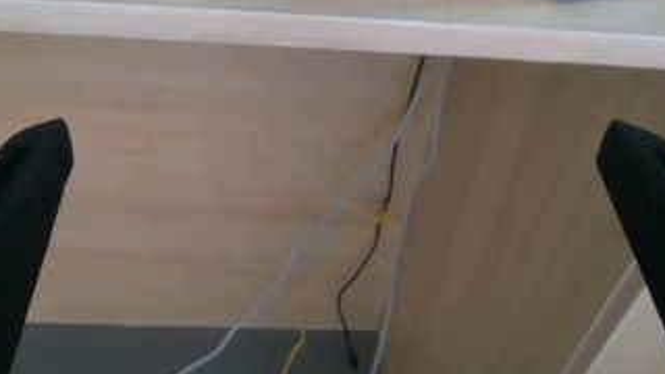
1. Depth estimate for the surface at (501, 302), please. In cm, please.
72
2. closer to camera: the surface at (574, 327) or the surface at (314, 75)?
surface at (574, 327)
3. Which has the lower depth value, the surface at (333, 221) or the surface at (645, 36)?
surface at (645, 36)
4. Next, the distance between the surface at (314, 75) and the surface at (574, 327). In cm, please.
46
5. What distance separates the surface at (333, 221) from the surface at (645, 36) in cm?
75
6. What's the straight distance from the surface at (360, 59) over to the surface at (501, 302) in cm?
35
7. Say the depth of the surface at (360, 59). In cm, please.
87
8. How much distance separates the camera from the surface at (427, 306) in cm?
96
